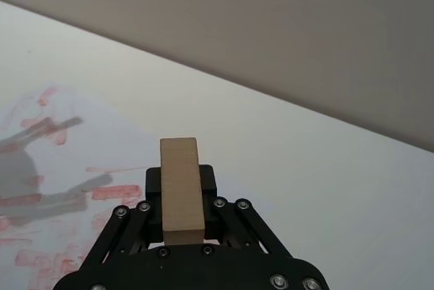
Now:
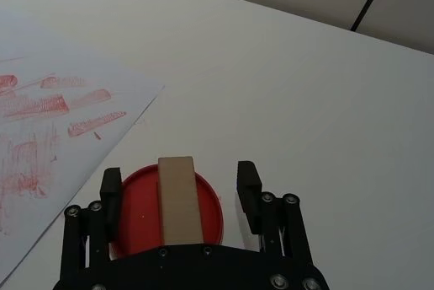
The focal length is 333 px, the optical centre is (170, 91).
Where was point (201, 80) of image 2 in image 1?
[308, 202]
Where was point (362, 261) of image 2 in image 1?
out of view
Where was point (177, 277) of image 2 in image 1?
on the gripper
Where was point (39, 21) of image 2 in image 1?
[153, 131]
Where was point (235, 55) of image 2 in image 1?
[337, 177]
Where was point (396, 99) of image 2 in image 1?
out of view
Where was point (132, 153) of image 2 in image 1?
hidden
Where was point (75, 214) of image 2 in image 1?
on the gripper
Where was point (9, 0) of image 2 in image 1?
[126, 109]
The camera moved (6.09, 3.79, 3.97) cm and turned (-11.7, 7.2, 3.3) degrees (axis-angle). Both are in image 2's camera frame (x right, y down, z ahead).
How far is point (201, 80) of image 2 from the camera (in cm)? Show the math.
Same point in image 1: (308, 202)
Lens distortion: small
Without the rotation = (308, 202) rotated by (11.7, -7.2, -3.3) degrees = (260, 121)
Shift in x = 260 - 201 = 59 px
Pixels from centre = 260 - 170 = 90 px
Depth = (focal length * move right - pixels from centre * move ahead) / shift = (333 * 6.09 - 90 * 3.97) / 59 = (2027.97 - 357.3) / 59 = 1670.67 / 59 = 28.3 cm
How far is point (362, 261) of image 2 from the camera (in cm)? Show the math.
Same point in image 1: out of view, so can't triangulate
Depth: about 18.8 cm
